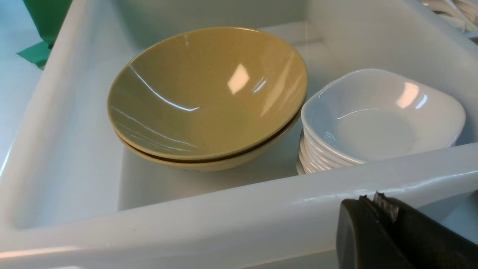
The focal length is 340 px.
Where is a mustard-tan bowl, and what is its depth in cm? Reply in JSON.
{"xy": [208, 92], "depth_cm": 45.1}
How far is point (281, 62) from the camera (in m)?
0.402
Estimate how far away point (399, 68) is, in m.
0.390
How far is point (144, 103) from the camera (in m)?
0.407
